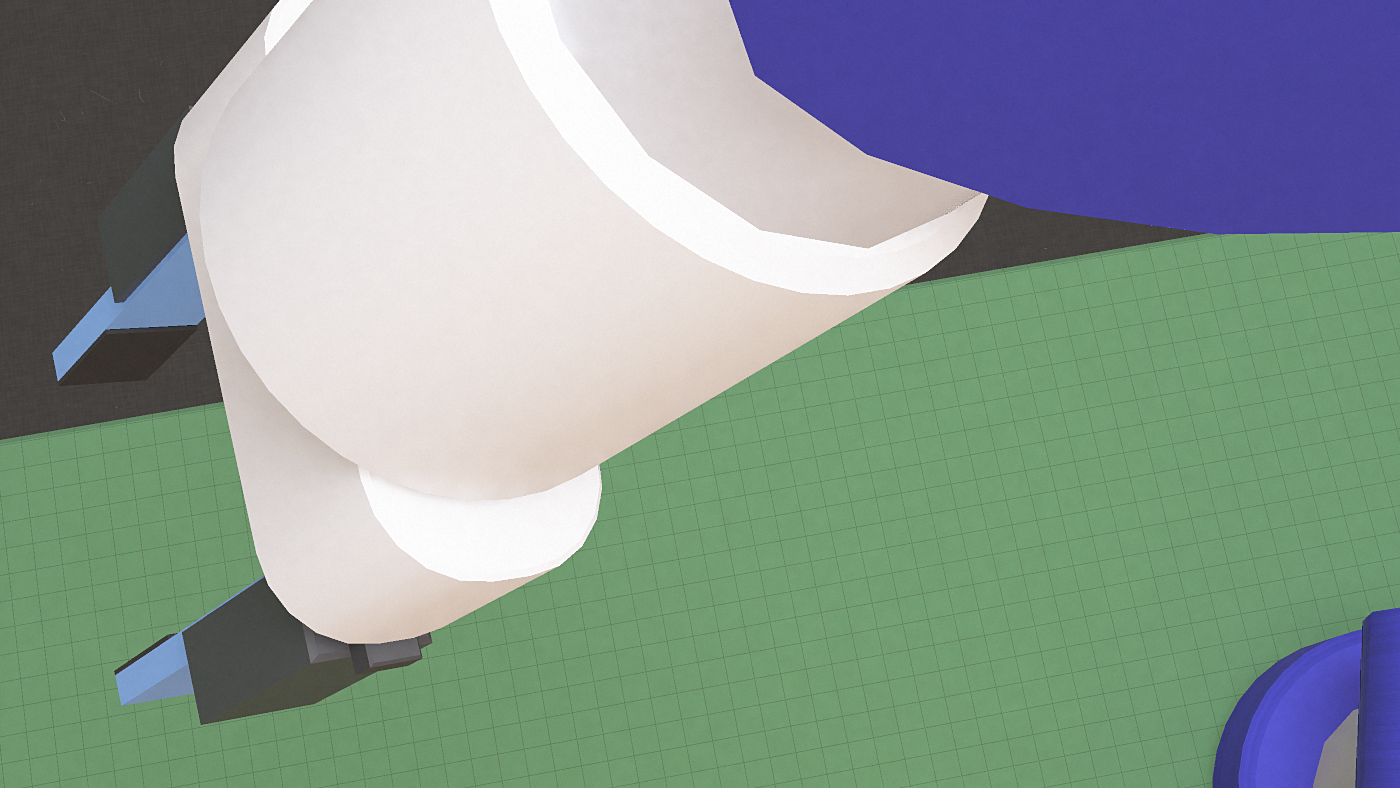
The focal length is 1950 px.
1. Report the depth value at the surface at 563,99. Round it. Use a full sentence.
From where the picture was taken, the surface at 563,99 is about 19 cm away.
2. So how far away from us is the surface at 799,125 in this picture? Round it. Use a full sentence.
The camera sees the surface at 799,125 at a depth of 18 cm.
3. Estimate how far the surface at 889,510 lies from the surface at 799,125 in the physical scene. Round it. Use a full sentence.
Measured point to point, the surface at 799,125 and the surface at 889,510 are 47 cm apart.
4. Need to know if the surface at 772,54 is further from the camera than the surface at 1160,362.
No.
5. Which is the closer of the two, the surface at 889,510 or the surface at 985,80? Use a full sentence.
When the surface at 889,510 and the surface at 985,80 are compared by distance to the camera, the closer is the surface at 985,80.
6. Checking: how far is the surface at 250,385 from my camera right now? Round it. Use a full sentence.
The surface at 250,385 is at a depth of 27 cm.
7. Now find how far the surface at 563,99 is from the surface at 1160,362. Round it. Use a full sentence.
The Euclidean distance from the surface at 1160,362 to the surface at 563,99 measures 51 cm.
